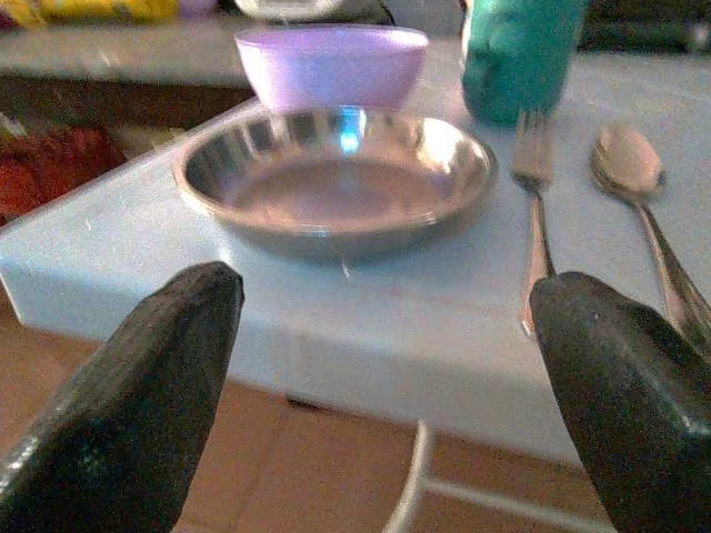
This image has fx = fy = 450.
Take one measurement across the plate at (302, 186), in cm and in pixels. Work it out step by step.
Actual size: about 15.1 cm
Opposite edges: (185, 199), (496, 165)
Size in pixels = sqrt((496 - 185)^2 + (199 - 165)^2) = 313 px
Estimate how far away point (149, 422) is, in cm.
6.2
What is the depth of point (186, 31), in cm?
84.4
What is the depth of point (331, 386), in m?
0.179
